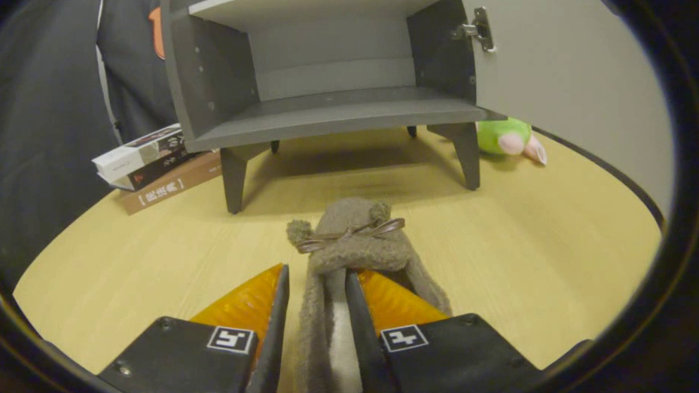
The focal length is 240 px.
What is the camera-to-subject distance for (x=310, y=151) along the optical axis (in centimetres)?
51.3

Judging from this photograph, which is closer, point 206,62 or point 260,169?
point 206,62

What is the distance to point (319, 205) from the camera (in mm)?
331

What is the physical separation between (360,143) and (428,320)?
0.49 m

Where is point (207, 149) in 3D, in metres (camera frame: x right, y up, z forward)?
(-0.174, 0.064, 0.257)

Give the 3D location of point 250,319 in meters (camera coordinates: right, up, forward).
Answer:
(-0.039, -0.063, 0.086)

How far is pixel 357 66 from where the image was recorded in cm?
43.9

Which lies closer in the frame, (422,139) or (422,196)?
(422,196)

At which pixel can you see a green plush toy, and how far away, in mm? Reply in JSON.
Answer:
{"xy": [504, 135], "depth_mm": 348}

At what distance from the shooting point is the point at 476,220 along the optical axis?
0.898 feet

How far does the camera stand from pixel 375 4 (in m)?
0.28

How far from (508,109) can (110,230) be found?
24.45 inches

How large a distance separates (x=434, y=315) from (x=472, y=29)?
30.7cm

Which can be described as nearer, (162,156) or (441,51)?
(441,51)

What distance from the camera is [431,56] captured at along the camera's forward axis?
0.35 m

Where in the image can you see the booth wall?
[41,108]

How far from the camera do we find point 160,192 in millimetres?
364

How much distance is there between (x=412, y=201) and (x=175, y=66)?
362mm

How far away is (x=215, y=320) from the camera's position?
0.256 ft
